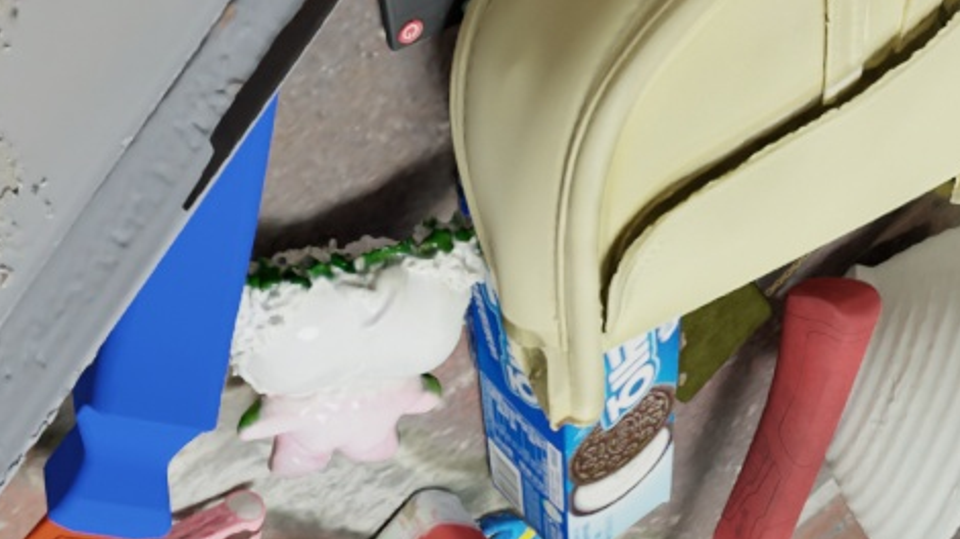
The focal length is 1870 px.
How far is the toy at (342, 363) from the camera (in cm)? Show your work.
Edge pixels: (365, 238), (365, 463)
Physical size ≈ 7.5 cm
Size in pixels = 463 − 238 = 225 px
Distance = focal length × physical size / size in pixels = 1870 × 7.5 / 225 = 62.3 cm
